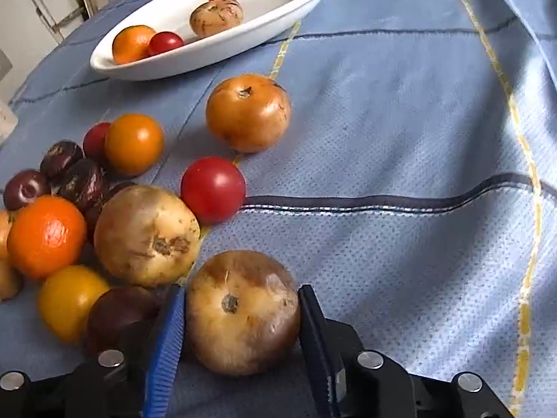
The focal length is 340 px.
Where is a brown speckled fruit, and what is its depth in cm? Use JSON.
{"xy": [243, 310], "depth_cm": 10.6}
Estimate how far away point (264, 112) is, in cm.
16.6
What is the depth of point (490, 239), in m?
0.101
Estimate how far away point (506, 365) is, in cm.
8.2
